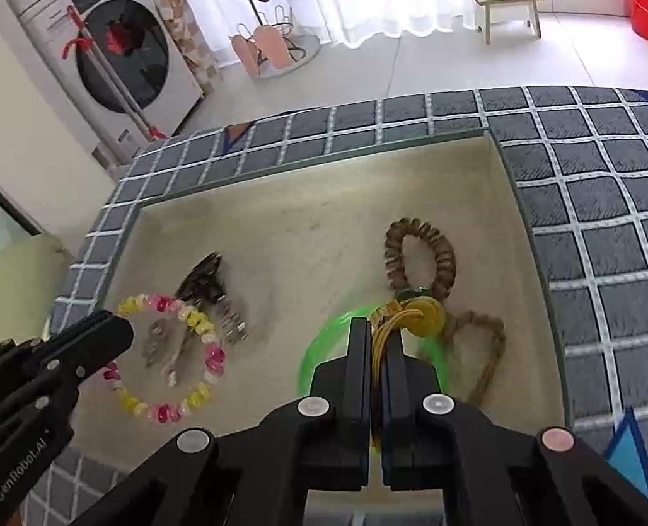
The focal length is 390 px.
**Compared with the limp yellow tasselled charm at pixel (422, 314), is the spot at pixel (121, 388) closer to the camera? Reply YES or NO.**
NO

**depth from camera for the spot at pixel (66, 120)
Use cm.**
109.2 cm

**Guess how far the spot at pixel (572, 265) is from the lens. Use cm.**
18.8 cm

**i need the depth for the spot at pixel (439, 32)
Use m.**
1.441 m

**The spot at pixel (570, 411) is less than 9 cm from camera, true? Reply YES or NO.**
NO

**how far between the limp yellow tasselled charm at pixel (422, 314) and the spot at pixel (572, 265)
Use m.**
0.125 m

